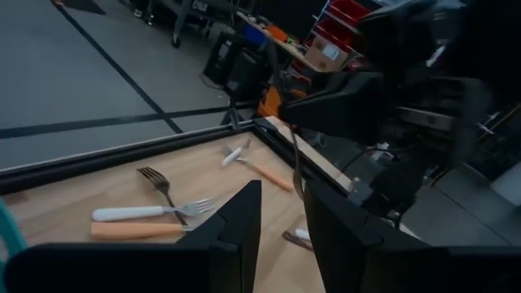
- State the lateral offset of the black fork with respect to the gripper tips.
A. left: 18.7 cm
B. right: 18.7 cm
- A
- find the forward offset of the black fork from the fingertips along the gripper's axis
A. 17.6 cm
B. 28.5 cm
- B
- To have my jaws aim straight at the orange handle at pixel (x=106, y=231), which way in my camera view: up or down?
A. down
B. up
- A
- To reach the utensil at pixel (x=103, y=215), how far do I go left or right, up or down, forward or back?
A. right: 21.4 cm, up: 13.9 cm and forward: 19.0 cm
B. right: 21.4 cm, down: 13.9 cm and forward: 19.0 cm
C. left: 21.4 cm, up: 13.9 cm and forward: 19.0 cm
D. left: 21.4 cm, down: 13.9 cm and forward: 19.0 cm
- D
- How far is the orange handle at pixel (x=106, y=231) in front of your fingers, counting only the gripper's forward direction?
A. 16.7 cm
B. 73.4 cm
C. 153.9 cm
D. 35.0 cm
- A
- Compared with the jaws, is the orange handle at pixel (x=106, y=231) on the left or the right?
A. right
B. left
- B
